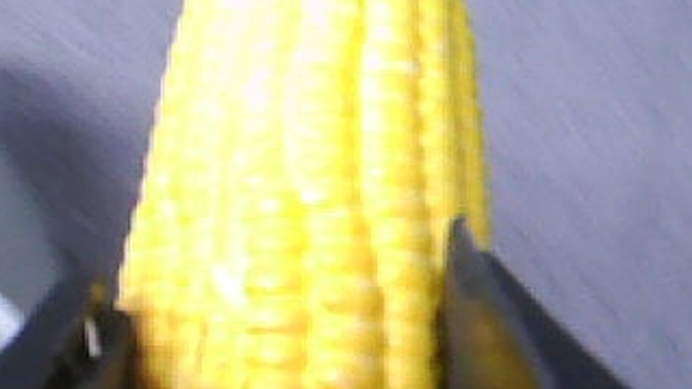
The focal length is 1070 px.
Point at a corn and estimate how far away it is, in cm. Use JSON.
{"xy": [317, 153], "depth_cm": 10.7}
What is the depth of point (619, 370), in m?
0.306
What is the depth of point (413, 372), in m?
0.097
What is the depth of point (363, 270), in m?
0.101
